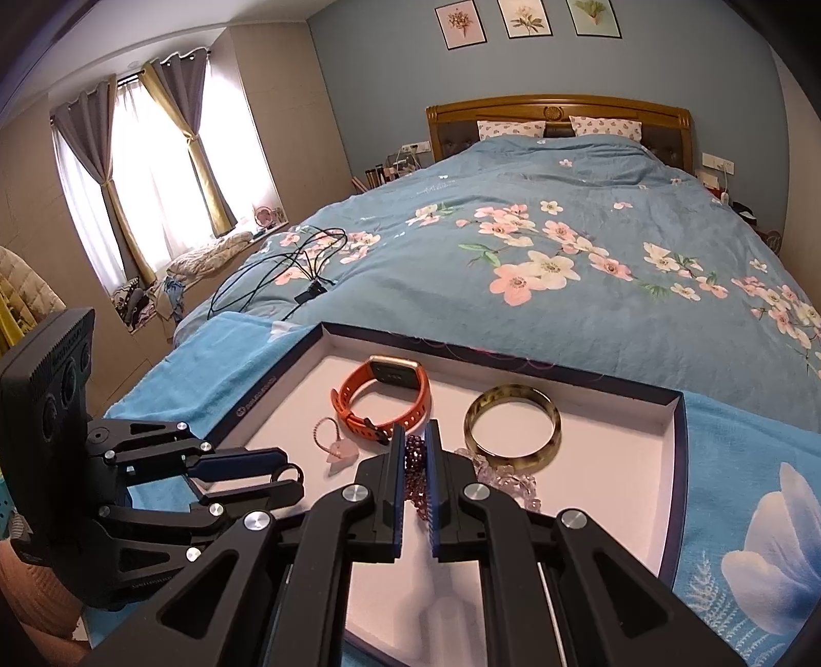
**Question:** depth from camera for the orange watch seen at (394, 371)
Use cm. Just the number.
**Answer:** 23.1

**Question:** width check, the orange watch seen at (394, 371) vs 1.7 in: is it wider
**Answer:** Yes

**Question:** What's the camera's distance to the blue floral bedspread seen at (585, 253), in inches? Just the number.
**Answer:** 18.9

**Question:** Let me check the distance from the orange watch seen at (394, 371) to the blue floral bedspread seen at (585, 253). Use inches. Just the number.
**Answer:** 17.7

